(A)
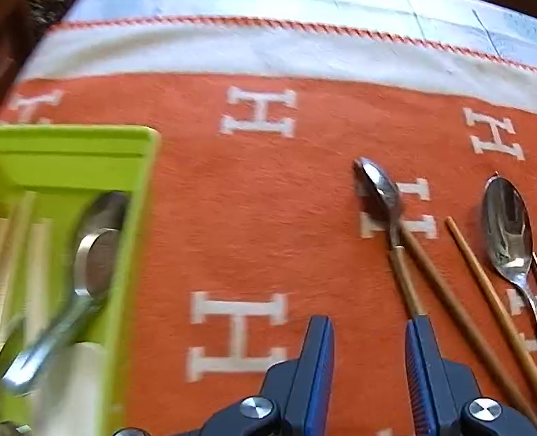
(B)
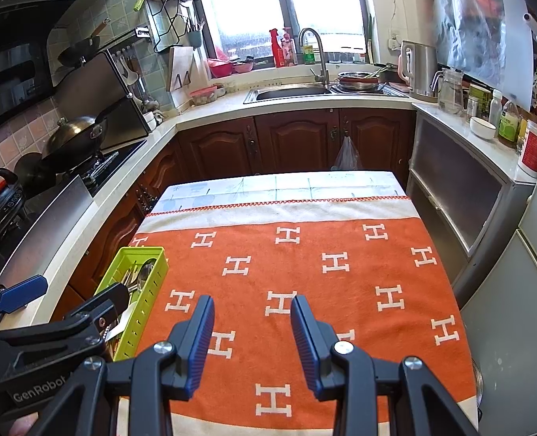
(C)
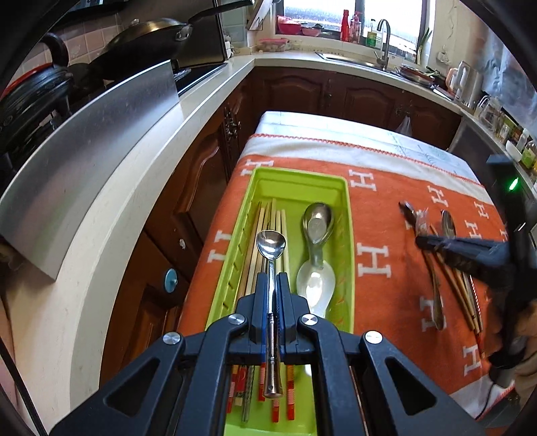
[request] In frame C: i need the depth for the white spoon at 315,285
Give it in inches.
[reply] 7.9 inches
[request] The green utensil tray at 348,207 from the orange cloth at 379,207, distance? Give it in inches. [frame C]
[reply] 3.9 inches
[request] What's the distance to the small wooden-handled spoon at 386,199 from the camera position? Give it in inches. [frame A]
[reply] 9.0 inches
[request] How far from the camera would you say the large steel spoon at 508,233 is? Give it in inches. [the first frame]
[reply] 8.4 inches
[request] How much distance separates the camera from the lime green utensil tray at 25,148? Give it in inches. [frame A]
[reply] 8.2 inches
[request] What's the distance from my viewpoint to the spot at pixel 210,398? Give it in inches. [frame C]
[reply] 1.6 inches
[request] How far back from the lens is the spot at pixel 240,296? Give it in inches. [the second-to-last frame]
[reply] 14.6 inches
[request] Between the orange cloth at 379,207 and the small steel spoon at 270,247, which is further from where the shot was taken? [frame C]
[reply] The orange cloth
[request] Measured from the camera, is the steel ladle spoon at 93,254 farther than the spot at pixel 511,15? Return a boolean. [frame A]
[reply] False
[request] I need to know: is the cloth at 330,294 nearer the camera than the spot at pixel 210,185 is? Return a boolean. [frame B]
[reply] True
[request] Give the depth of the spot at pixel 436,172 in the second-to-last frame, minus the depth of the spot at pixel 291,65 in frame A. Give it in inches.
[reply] 19.3 inches
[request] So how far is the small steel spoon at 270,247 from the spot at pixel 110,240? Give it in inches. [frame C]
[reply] 5.3 inches
